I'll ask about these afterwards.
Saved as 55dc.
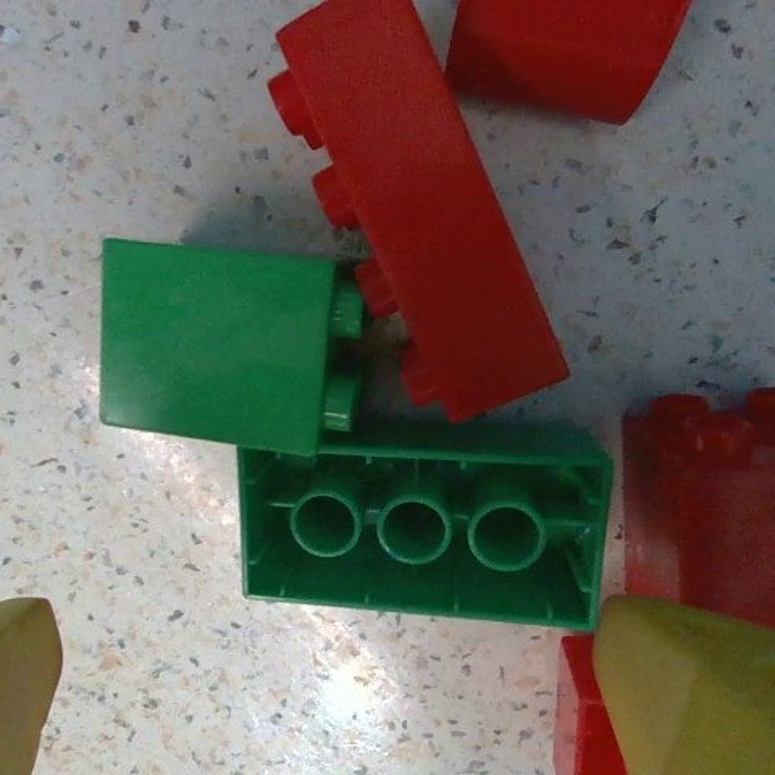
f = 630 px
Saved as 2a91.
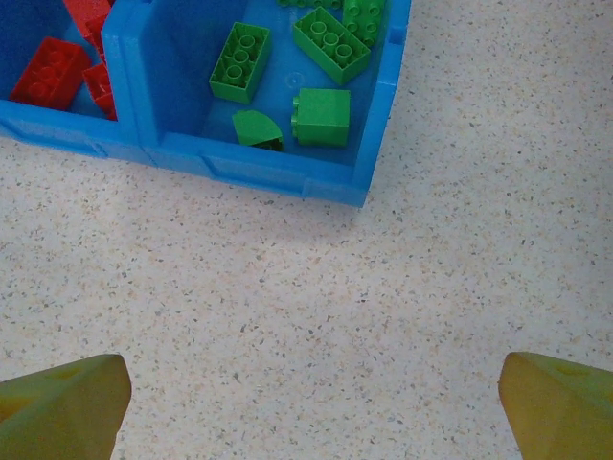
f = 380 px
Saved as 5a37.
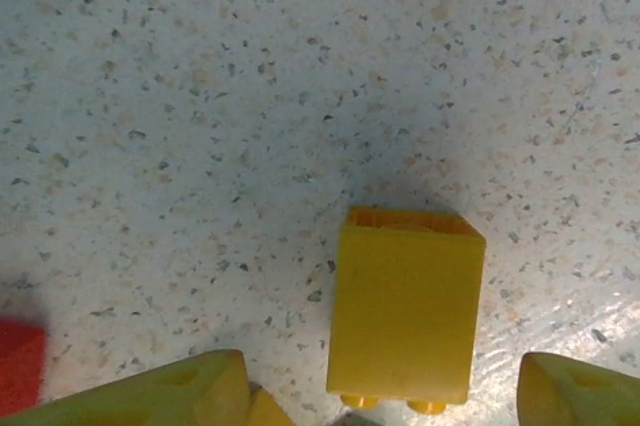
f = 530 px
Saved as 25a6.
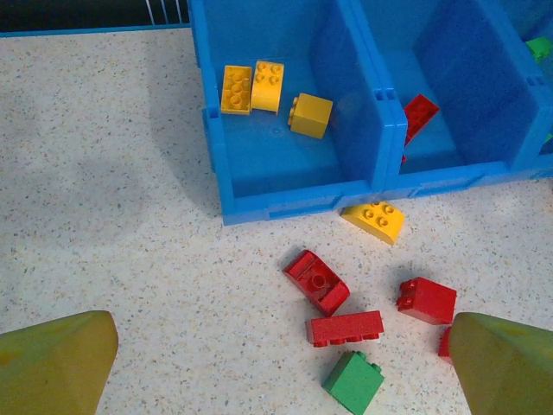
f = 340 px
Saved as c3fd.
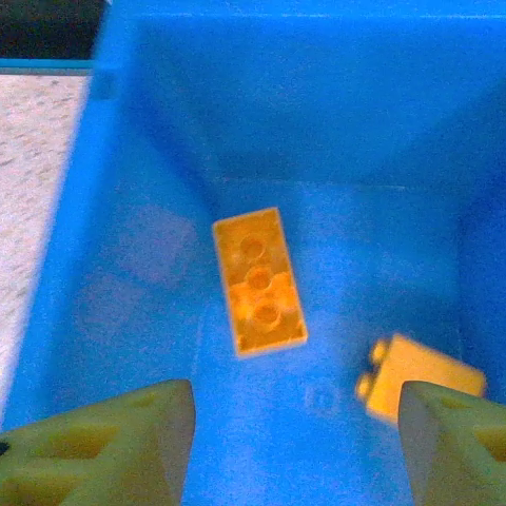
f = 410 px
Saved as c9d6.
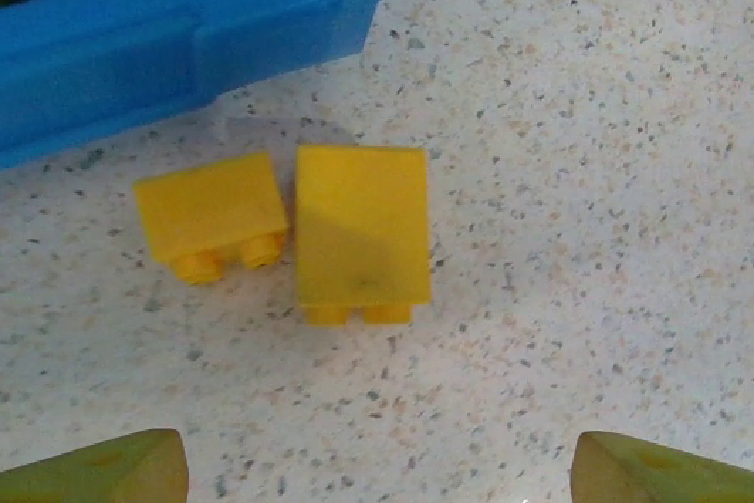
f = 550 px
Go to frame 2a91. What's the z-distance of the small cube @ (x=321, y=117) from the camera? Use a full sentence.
The estimated depth of the small cube @ (x=321, y=117) from the camera is 27.3 centimeters.
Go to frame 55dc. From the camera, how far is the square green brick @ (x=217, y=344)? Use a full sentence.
The z-distance from the camera to the square green brick @ (x=217, y=344) is 10.2 centimeters.
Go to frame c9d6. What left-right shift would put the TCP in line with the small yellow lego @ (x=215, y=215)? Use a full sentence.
The arm's lateral step to align the jaws with the small yellow lego @ (x=215, y=215) is 3.7 centimeters left.
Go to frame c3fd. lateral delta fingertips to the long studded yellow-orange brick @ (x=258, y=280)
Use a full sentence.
Seen from the wrist camera, the long studded yellow-orange brick @ (x=258, y=280) is offset from the fingertips by 1.7 centimeters left.
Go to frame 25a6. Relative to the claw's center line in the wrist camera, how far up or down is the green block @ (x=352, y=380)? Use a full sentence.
On the wrist cam picture, the green block @ (x=352, y=380) is away from where the fingers aim, vertically, by 18.2 centimeters down.
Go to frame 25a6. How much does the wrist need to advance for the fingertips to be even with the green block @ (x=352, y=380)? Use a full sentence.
The fingertips would draw even with the green block @ (x=352, y=380) after a forward move of 11.6 centimeters.
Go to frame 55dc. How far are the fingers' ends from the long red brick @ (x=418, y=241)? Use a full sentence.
The long red brick @ (x=418, y=241) lies roughly 5.9 centimeters from the fingertips.
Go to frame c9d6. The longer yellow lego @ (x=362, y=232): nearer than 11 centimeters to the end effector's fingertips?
yep
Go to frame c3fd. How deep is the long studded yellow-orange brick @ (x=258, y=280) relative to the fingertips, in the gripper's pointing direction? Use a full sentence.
The forward distance from the fingertips along the gripper's pointing direction to the long studded yellow-orange brick @ (x=258, y=280) is 9.3 centimeters.
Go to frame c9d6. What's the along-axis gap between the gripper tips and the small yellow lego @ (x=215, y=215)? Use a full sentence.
The remaining forward travel before the fingers are even with the small yellow lego @ (x=215, y=215) is 4.9 centimeters.
